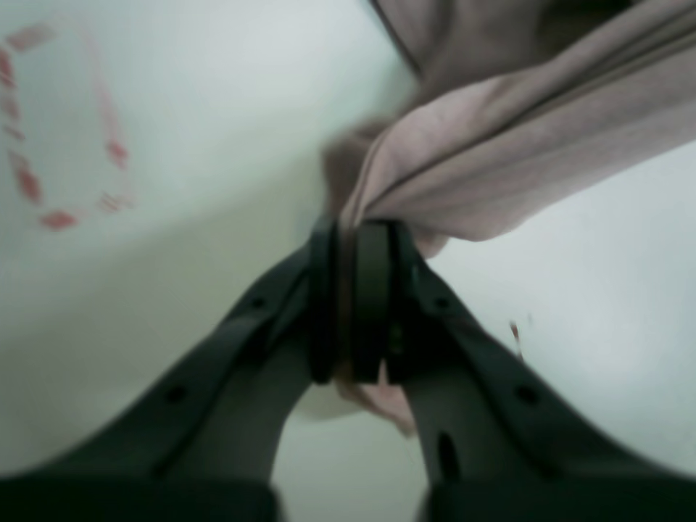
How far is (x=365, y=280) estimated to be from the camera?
9.5 cm

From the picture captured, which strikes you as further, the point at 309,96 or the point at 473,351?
the point at 309,96

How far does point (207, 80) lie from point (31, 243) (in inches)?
7.17

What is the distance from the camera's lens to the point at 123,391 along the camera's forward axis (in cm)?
28.5

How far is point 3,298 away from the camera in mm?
304

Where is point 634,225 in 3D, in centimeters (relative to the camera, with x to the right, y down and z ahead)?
(16.5, -2.0, 22.1)

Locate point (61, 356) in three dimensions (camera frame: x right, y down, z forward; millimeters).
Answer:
(-213, 71, 296)

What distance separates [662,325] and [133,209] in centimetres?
34.6

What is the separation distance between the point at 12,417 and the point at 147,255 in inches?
6.71

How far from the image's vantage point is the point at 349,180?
0.811ft

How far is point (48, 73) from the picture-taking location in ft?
0.988

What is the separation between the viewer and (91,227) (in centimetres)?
29.0

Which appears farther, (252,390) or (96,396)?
(96,396)

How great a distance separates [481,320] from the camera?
0.238 meters

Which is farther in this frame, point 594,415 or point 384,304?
point 594,415

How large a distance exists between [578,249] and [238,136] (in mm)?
226

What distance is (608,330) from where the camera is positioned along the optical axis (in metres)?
0.223

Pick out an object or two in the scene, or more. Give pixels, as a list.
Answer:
- t-shirt (536, 144)
